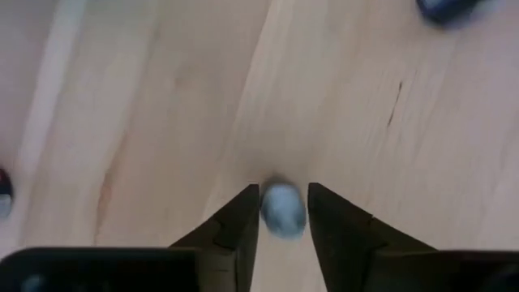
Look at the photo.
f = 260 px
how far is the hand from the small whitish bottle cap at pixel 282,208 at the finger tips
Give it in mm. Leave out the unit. 6
